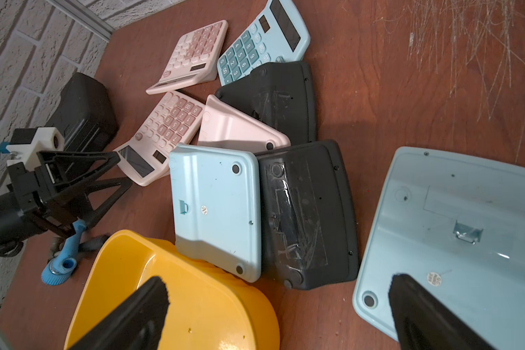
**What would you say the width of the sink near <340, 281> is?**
no sink in this image

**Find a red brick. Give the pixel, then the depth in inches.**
no red brick in view

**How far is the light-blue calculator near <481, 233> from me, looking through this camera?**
6.4 inches

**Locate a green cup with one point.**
not in this picture

